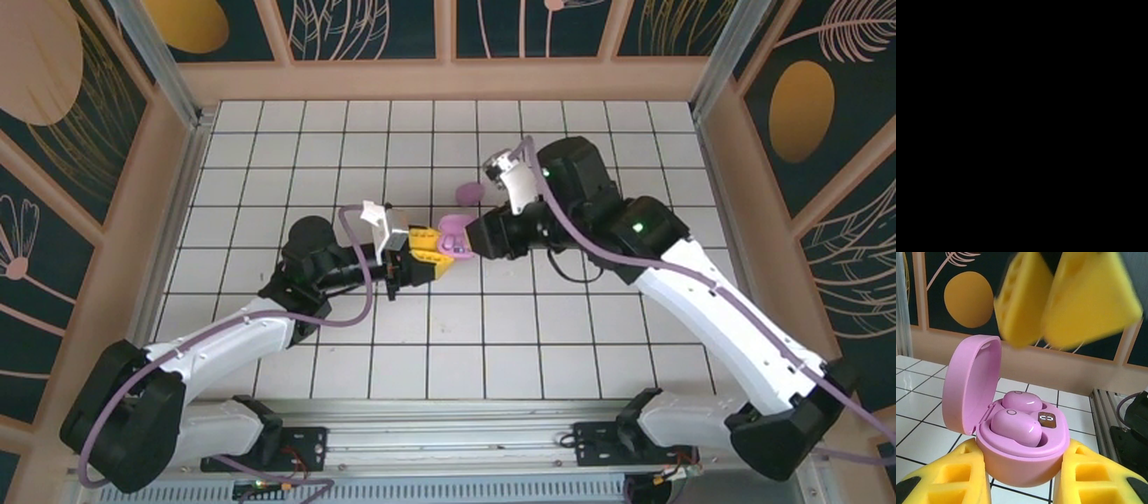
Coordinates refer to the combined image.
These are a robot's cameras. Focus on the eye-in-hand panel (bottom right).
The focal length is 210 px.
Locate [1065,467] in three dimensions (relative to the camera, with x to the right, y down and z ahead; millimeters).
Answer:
(14, 29, 68)

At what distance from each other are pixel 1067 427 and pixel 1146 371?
702mm

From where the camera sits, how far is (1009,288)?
12.4 cm

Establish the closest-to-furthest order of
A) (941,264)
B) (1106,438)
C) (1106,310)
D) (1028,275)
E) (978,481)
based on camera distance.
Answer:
(978,481) → (1106,310) → (1028,275) → (1106,438) → (941,264)

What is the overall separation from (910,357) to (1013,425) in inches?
33.52

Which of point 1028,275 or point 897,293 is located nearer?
point 1028,275

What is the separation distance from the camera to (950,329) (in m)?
0.742

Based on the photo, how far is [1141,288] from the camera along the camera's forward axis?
8.1 cm

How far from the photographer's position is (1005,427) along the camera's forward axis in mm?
79

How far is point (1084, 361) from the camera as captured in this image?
2.313 feet

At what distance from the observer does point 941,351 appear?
78.3 cm

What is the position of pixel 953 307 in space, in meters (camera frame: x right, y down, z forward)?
(-0.238, -0.245, 0.707)

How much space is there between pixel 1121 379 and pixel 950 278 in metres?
0.660

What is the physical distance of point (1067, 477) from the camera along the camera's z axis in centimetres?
6.3

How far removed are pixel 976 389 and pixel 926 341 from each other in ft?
2.533

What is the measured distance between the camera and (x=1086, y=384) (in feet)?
2.417

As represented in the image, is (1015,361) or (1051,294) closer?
(1051,294)
